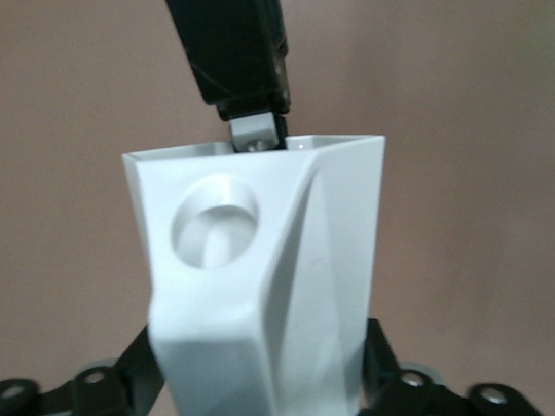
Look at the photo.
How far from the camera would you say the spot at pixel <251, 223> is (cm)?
about 10.8 cm

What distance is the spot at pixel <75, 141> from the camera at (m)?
about 0.544 m

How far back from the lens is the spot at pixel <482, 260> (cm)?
about 53.8 cm

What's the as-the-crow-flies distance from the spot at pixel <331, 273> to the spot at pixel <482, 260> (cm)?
about 50.0 cm

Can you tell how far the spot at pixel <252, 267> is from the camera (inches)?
about 3.9 in

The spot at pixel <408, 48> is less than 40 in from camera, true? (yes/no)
yes

